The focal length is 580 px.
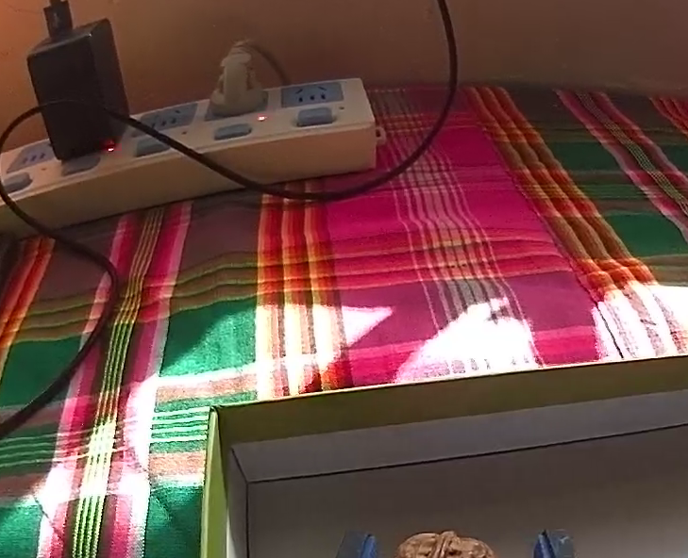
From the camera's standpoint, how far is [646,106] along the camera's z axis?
1.224 ft

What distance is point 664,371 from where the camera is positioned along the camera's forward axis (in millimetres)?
139

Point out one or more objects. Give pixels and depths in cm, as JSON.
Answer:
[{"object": "plaid-covered table", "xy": [455, 212], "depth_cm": 26.1}, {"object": "white tray", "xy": [644, 438], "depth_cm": 15.5}, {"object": "shallow box lid", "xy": [644, 377], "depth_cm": 14.0}]

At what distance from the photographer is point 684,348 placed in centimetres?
18.7

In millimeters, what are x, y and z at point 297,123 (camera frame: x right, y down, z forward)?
(-25, -78, 286)

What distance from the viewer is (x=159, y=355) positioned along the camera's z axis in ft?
0.670

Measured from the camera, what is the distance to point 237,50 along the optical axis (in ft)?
1.026

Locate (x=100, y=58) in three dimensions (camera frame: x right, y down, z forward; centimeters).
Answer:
(-12.9, -11.8, 27.0)

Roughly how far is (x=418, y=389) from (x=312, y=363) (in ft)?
0.198

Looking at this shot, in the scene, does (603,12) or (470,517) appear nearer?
(470,517)

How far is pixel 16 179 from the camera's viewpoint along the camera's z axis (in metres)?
0.279

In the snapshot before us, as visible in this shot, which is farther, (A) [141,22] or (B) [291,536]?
(A) [141,22]

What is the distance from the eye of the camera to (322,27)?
1.198 ft

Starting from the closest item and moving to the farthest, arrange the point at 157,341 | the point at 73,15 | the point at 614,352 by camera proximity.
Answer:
the point at 614,352
the point at 157,341
the point at 73,15

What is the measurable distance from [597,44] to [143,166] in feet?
1.030

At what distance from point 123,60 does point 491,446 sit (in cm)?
34.9

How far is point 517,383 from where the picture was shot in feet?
0.452

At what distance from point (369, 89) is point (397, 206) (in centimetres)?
15.4
